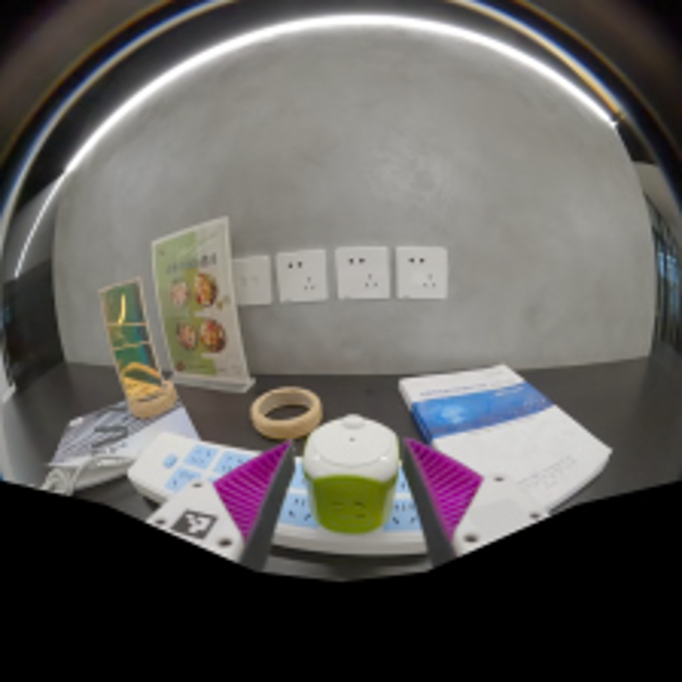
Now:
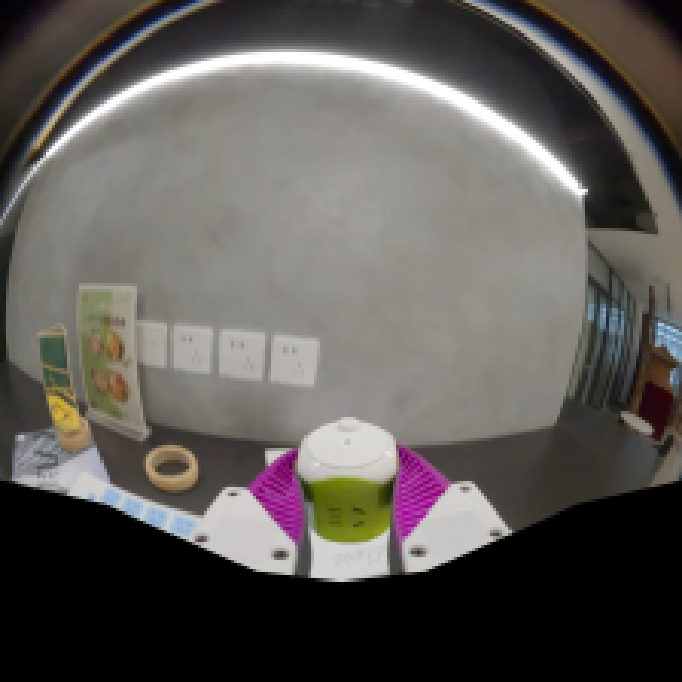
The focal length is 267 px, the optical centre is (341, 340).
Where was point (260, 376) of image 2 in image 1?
[387, 293]
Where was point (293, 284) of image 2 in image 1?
[409, 191]
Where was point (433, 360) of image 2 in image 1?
[555, 269]
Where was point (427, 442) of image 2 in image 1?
[556, 364]
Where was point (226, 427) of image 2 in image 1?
[348, 362]
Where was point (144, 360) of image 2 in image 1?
[243, 300]
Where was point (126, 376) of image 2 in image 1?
[221, 319]
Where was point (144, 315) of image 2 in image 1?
[238, 251]
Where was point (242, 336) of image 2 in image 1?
[361, 251]
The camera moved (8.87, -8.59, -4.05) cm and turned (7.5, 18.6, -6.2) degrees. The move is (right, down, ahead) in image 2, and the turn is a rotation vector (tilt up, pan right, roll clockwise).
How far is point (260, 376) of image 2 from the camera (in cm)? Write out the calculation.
Match in image 1: (387, 293)
Lens distortion: small
Without the rotation = (387, 293) rotated by (-7.5, -18.6, 6.2) degrees = (302, 329)
Shift in y = 329 - 376 = -47 px
Pixels from centre = 329 - 340 = -11 px
Depth = (focal length · move down - pixels from centre · move ahead) / shift = (267 · (-8.59) - (-11) · (-4.05)) / (-47) = (-2293.53 - 44.55) / (-47) = -2338.08 / (-47) = 49.7 cm
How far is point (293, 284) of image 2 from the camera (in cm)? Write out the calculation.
Match in image 1: (409, 191)
Lens distortion: too large to triangulate
Depth by eye ≈ 47.0 cm
